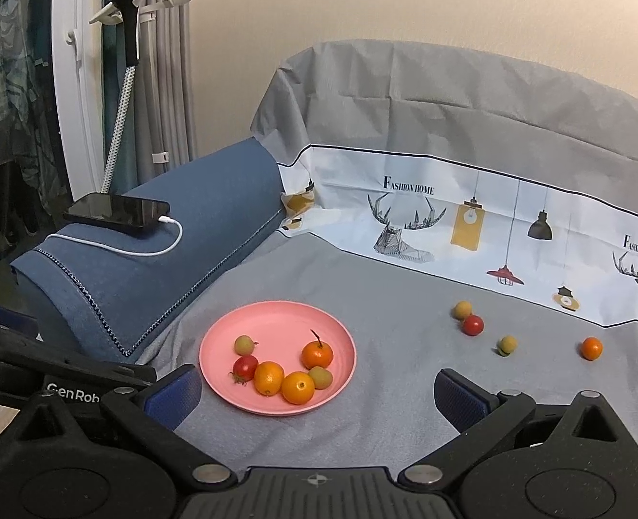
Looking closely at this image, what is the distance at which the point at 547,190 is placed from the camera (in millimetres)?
671

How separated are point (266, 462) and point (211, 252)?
344 millimetres

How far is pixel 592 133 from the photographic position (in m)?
0.604

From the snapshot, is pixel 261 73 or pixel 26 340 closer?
pixel 26 340

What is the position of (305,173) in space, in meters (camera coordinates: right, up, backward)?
(-0.028, 0.189, -0.778)

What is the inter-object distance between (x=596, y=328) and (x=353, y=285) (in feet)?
1.543

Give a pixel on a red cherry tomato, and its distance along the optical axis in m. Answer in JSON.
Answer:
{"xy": [245, 368], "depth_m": 0.410}

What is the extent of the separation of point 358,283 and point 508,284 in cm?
29.7

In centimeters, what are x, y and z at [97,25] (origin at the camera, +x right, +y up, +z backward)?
(-65.6, 71.7, -75.9)

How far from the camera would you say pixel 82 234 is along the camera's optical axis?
0.404 m

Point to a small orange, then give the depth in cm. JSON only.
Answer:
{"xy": [592, 348], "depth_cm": 44.4}

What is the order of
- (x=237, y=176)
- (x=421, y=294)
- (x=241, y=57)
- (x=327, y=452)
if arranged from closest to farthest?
(x=327, y=452), (x=421, y=294), (x=237, y=176), (x=241, y=57)

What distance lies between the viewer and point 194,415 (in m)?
0.372

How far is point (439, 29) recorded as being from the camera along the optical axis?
71.3cm

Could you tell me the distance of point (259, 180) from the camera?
70.7 cm

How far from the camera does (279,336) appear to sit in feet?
1.602

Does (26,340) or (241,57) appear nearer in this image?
(26,340)

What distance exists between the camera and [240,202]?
0.642m

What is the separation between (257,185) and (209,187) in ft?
0.403

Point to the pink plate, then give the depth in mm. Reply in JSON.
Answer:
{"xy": [277, 321], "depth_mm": 510}

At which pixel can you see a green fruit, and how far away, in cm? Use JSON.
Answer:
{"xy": [462, 310], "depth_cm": 54.0}
